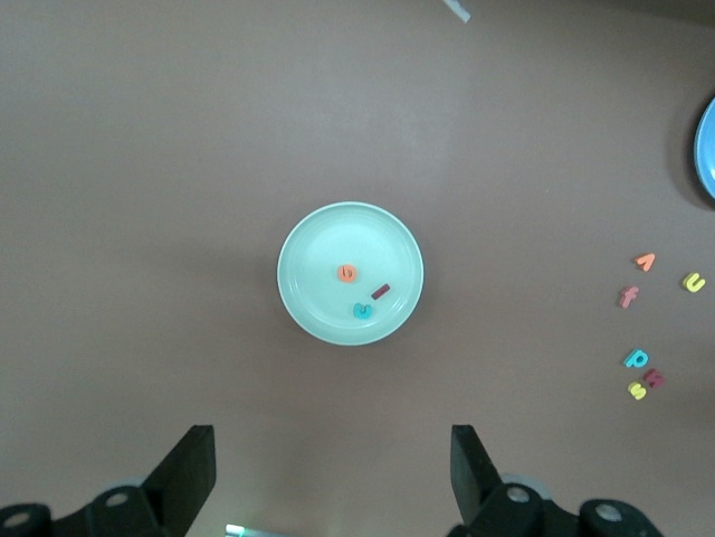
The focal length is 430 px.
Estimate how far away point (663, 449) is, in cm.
68.7
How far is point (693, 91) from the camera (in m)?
0.58
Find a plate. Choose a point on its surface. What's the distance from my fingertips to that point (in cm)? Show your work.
Where the fingertips would meet: at (333, 437), depth ≈ 16.4 cm
Plate: at (353, 234), depth ≈ 60.0 cm
Forward = object depth − fingertip depth = 60.0 − 16.4 = 43.6 cm
Right of the fingertips ≈ 0.0 cm
Down from the fingertips ≈ -11.6 cm
Distance = √(forward² + right² + down²) = √(43.6² + 0.0² + (-11.6)²) = 45.1 cm
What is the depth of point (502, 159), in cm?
58.9
